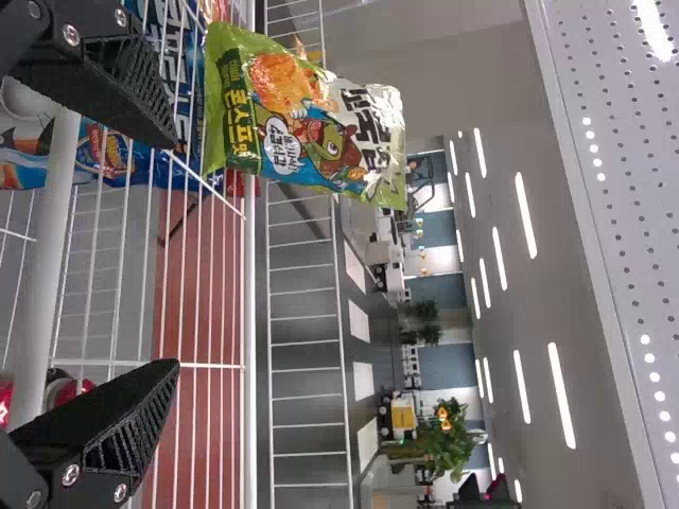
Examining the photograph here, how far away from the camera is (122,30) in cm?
11.7

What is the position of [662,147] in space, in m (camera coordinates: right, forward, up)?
(0.313, 0.407, 0.103)

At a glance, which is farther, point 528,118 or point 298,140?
point 528,118

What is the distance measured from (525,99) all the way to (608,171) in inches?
83.52

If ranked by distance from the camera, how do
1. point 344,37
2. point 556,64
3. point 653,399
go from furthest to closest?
point 344,37 > point 556,64 > point 653,399

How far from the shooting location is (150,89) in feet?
0.435

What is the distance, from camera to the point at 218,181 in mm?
475

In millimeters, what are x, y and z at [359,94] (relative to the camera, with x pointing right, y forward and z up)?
(17, 468, 177)

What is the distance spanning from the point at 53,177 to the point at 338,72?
1.968 meters

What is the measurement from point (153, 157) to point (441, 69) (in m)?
1.901

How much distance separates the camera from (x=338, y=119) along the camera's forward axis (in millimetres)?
440

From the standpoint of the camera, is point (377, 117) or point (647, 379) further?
point (377, 117)

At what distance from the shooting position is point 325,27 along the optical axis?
6.313ft

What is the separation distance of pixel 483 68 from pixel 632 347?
1.968 m

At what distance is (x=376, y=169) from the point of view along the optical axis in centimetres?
43.7

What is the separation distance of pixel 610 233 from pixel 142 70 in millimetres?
417

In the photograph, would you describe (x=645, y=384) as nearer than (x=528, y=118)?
Yes

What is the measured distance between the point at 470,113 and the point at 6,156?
2320 millimetres

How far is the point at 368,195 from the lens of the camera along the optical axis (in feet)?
1.492

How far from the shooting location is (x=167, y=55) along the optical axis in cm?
44.4

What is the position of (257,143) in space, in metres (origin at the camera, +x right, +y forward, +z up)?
(-0.081, 0.389, 0.101)

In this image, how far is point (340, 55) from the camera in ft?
6.262

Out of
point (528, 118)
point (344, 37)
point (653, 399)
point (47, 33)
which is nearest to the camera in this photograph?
point (47, 33)
